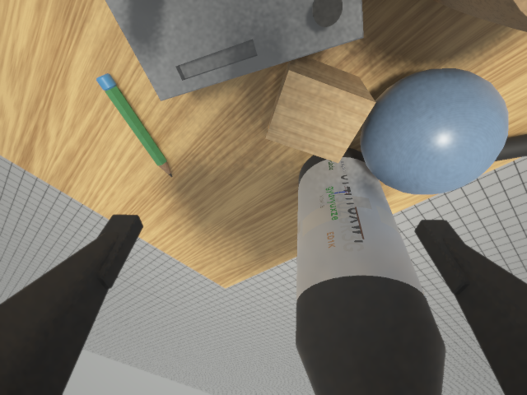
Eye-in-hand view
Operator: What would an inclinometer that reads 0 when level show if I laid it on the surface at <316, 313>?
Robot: 90 deg
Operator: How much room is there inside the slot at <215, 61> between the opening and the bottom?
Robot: 0.4 cm
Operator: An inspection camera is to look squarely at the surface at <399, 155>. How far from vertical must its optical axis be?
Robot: 37 deg
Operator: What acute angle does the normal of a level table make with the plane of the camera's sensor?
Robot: 49 deg
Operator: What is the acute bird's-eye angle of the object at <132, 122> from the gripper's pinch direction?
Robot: 70 deg
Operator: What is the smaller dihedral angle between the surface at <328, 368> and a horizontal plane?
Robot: 65 deg
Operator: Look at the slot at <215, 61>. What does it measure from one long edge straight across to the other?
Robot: 0.6 cm
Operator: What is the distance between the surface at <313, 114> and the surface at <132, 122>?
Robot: 13.5 cm
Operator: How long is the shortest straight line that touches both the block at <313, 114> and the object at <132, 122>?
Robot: 9.8 cm
